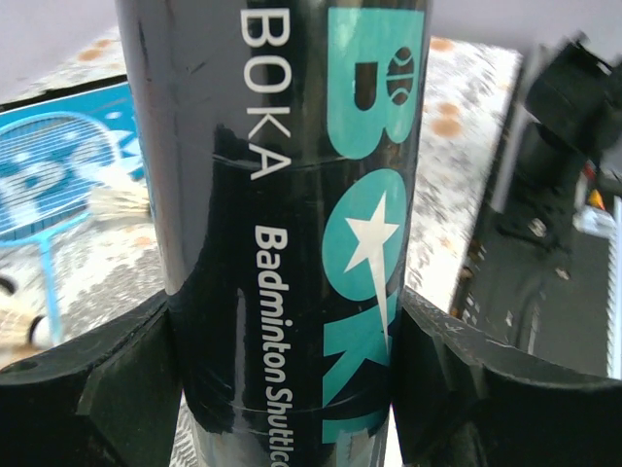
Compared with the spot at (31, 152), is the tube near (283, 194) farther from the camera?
nope
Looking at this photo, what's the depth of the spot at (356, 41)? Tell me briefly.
The spot at (356, 41) sits 0.066 meters from the camera.
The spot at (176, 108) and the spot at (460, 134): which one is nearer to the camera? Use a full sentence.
Of the spot at (176, 108) and the spot at (460, 134), the camera is closer to the spot at (176, 108).
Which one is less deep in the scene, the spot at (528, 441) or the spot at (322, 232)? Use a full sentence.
Looking at the spot at (528, 441) and the spot at (322, 232), what sits nearer the lens is the spot at (528, 441).
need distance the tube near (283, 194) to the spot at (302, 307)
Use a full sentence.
Between the tube near (283, 194) and the spot at (302, 307), the distance is 0.024 meters.
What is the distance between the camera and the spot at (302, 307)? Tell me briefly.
The spot at (302, 307) is at a depth of 0.083 meters.
